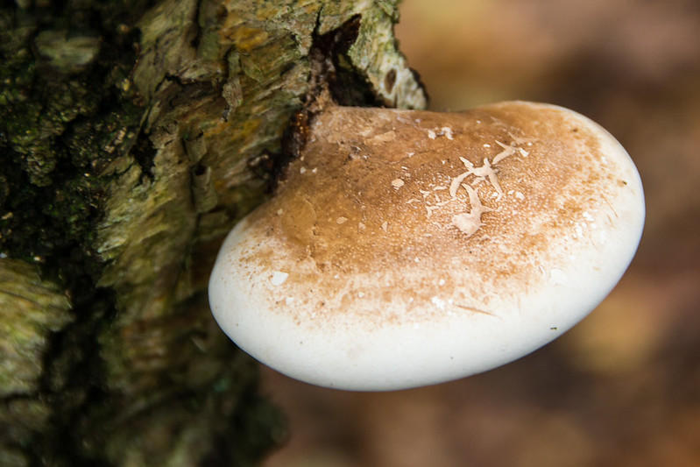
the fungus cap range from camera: 155 millimetres
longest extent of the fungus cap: 115 millimetres
